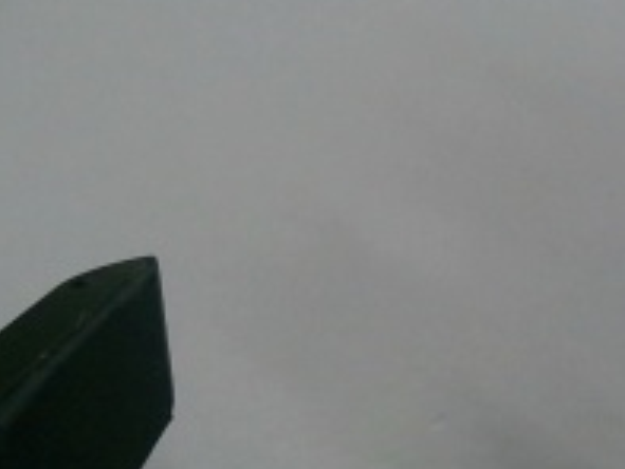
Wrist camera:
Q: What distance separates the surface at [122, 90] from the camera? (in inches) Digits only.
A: 9.3
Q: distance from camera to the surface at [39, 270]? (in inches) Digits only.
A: 8.1
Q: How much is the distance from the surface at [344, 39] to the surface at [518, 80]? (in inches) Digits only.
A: 2.3
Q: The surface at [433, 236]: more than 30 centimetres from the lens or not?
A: No
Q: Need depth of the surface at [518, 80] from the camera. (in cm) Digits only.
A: 20.5
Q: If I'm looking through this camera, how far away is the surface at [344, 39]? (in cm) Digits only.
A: 22.7
